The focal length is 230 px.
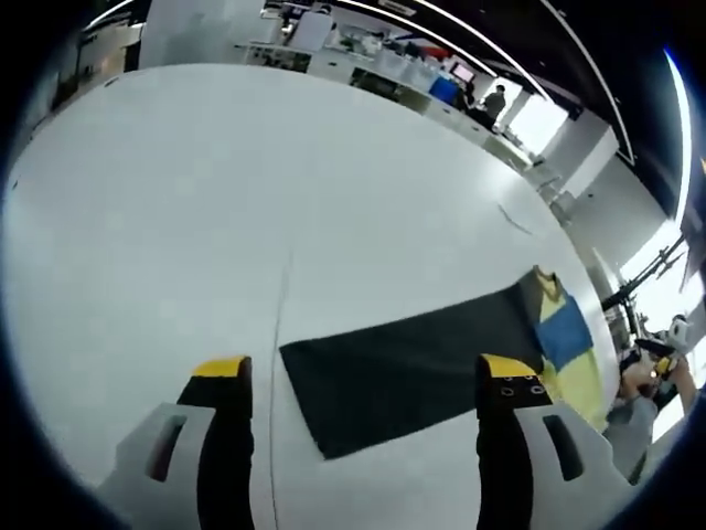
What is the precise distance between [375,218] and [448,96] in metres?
2.406

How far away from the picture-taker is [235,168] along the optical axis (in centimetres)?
23.3

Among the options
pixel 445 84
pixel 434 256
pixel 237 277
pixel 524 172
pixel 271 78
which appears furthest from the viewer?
pixel 524 172

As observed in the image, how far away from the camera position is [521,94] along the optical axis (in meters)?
4.469

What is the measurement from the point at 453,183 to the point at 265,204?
1.250 feet

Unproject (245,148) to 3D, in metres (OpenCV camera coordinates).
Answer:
(-0.158, -0.150, 0.262)

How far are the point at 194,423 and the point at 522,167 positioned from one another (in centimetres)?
338.2

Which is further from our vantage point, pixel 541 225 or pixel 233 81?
pixel 541 225

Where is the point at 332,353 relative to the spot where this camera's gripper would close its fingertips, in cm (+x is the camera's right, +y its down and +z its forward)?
(-1.9, 1.8, 3.6)

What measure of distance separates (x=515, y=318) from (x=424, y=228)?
0.606 ft

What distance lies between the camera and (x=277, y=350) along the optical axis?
14.6 centimetres

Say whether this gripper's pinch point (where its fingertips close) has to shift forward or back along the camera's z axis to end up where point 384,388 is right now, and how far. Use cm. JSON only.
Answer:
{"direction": "forward", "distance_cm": 3.3}

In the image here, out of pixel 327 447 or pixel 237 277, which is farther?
pixel 237 277

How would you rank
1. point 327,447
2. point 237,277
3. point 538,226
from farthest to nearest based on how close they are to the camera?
1. point 538,226
2. point 237,277
3. point 327,447

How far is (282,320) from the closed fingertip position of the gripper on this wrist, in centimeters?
6.7

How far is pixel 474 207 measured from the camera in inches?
16.56

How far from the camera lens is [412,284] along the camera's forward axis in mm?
231

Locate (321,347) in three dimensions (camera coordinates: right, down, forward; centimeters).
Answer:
(-3.0, 6.3, 16.0)

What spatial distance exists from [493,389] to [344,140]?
1.324ft

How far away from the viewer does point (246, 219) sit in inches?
7.84

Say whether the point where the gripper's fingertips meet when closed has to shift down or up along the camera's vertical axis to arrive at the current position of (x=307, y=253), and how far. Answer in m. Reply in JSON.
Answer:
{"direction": "up", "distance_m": 0.056}

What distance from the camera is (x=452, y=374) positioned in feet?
0.604

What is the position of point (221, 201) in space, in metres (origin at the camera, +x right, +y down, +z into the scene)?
(-0.141, -0.058, 0.198)

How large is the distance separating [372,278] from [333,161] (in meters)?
0.192

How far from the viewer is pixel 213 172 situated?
0.216 meters

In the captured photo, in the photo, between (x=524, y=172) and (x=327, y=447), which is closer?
(x=327, y=447)

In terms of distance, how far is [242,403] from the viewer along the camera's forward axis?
0.069 metres
